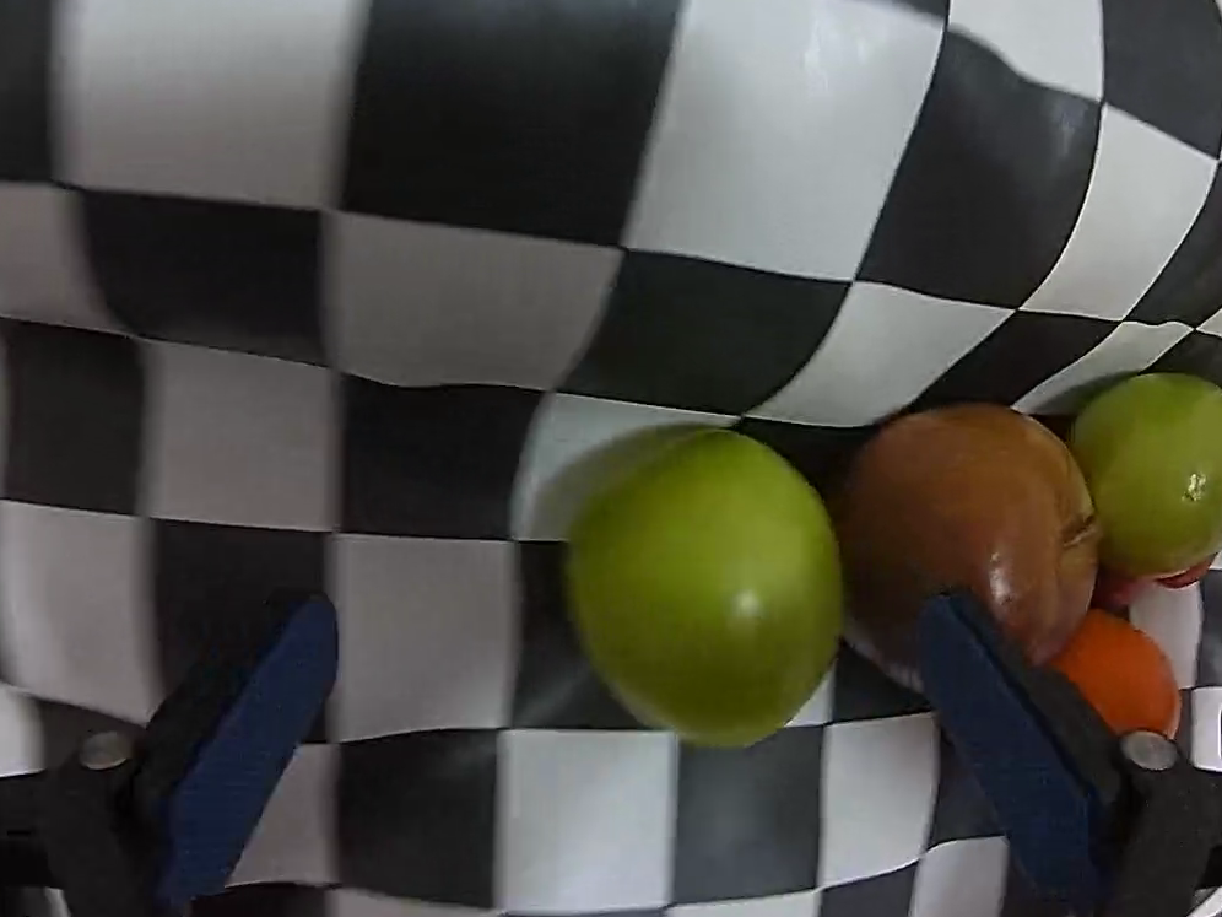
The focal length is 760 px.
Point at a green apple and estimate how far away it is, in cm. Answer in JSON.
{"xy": [702, 562], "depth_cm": 13.4}
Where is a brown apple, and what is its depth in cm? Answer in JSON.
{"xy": [961, 496], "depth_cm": 14.0}
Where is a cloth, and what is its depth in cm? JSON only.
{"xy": [265, 48], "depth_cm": 7.9}
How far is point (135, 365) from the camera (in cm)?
13.1
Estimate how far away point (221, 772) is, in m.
0.077
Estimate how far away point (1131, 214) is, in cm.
12.0
